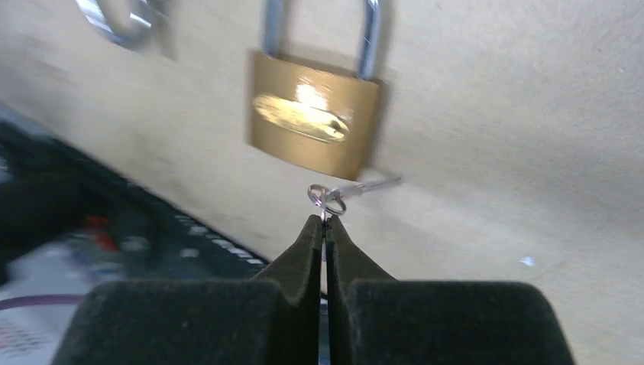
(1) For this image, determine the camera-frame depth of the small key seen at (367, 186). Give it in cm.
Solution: 18.2 cm
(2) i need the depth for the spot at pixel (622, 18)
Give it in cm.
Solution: 11.2 cm
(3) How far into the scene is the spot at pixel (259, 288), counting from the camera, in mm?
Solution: 34 mm
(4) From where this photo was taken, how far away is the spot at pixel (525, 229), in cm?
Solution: 15.7 cm
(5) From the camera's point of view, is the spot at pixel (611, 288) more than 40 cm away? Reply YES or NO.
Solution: NO
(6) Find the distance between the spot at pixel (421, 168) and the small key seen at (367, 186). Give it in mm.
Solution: 31 mm
